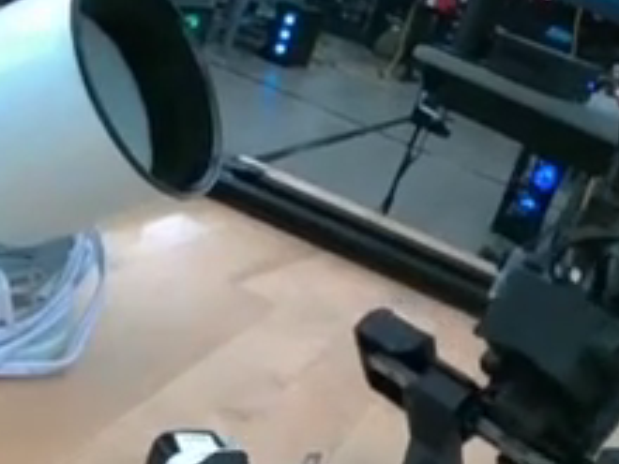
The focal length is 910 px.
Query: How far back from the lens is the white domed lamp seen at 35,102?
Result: Somewhere near 376 mm.
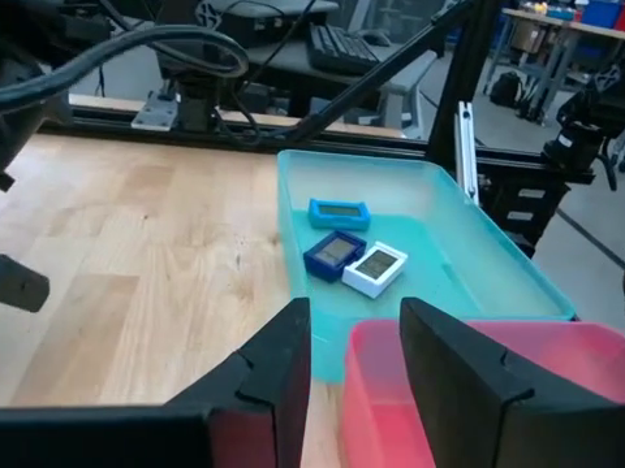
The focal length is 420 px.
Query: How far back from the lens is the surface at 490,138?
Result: Somewhere near 3073 mm.
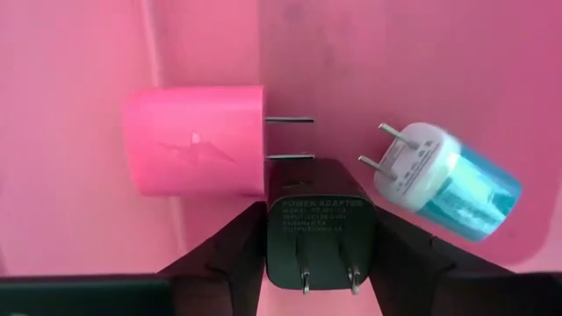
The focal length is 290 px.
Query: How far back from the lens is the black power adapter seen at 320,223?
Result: Somewhere near 83 mm.
